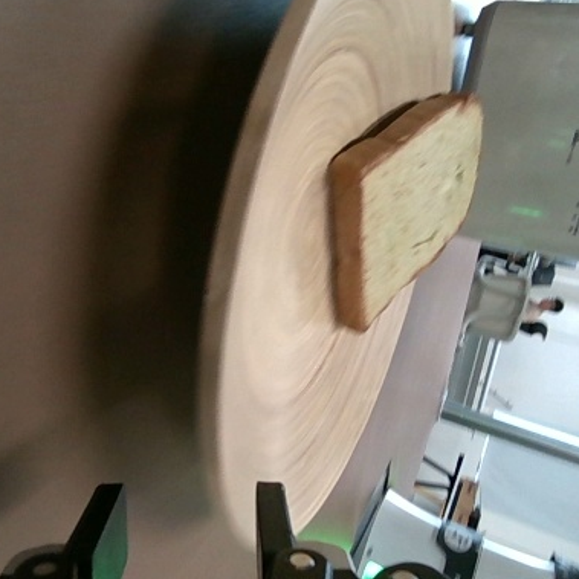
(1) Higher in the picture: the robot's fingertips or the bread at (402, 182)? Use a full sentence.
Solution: In the picture, the bread at (402, 182) appears higher than the robot's fingertips.
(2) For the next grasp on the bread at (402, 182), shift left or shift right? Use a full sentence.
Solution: Measured against the claw, the bread at (402, 182) lies right.
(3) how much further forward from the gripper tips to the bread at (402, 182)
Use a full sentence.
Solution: For the fingertips to be even with the bread at (402, 182), the arm must advance 177mm.
